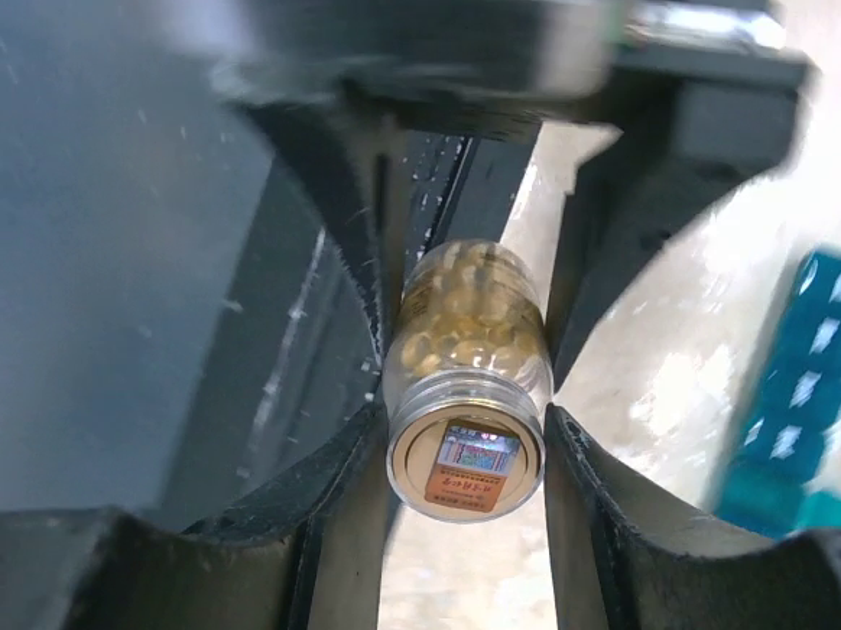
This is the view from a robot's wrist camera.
**Does the direction the gripper faces take it within 2.8 cm of the bottle at pixel (x=467, y=376)?**
Yep.

